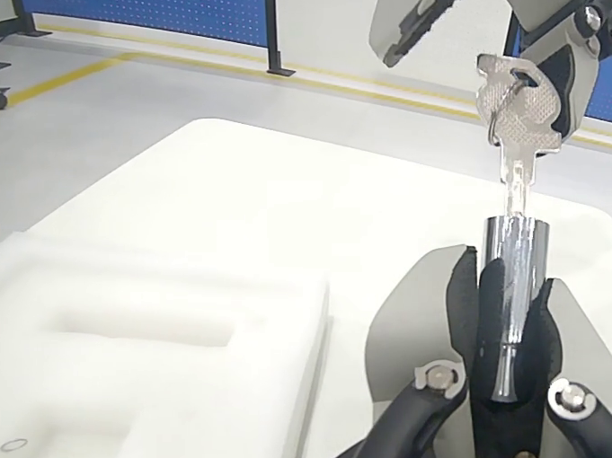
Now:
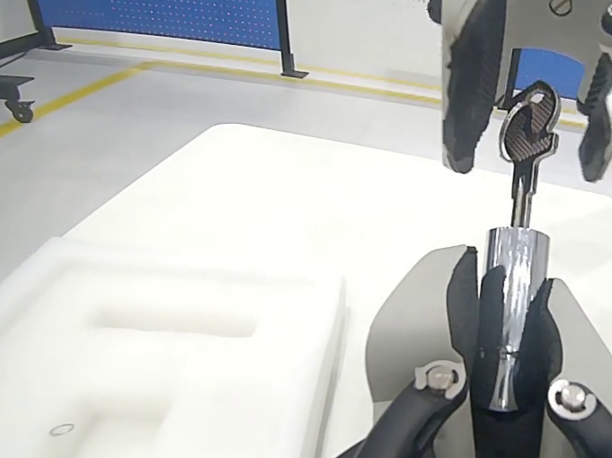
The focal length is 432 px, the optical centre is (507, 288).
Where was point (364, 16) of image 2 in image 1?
[354, 17]
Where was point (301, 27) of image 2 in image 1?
[290, 25]
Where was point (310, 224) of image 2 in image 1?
[293, 226]
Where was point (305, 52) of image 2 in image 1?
[292, 50]
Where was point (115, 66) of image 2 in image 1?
[96, 56]
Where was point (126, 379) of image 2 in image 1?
[86, 390]
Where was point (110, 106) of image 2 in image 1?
[87, 96]
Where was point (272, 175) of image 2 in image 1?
[254, 174]
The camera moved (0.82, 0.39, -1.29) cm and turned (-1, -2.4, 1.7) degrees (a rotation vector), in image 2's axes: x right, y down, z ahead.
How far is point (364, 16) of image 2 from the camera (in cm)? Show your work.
Match in image 1: (354, 17)
Lens distortion: too large to triangulate
Estimated depth ≈ 261.7 cm
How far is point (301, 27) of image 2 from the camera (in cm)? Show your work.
Match in image 1: (290, 25)
Lens distortion: too large to triangulate
Estimated depth ≈ 262.7 cm
